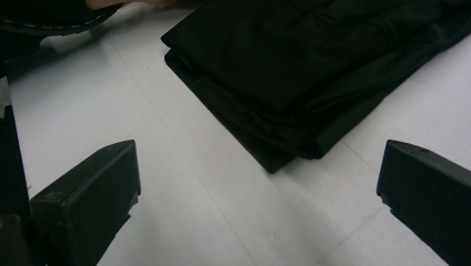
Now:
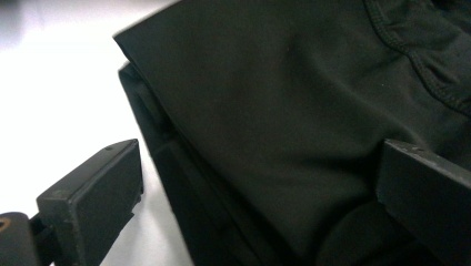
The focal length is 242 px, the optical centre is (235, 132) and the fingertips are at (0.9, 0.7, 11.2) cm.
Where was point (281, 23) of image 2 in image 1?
[244, 13]
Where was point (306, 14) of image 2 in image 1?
[256, 6]
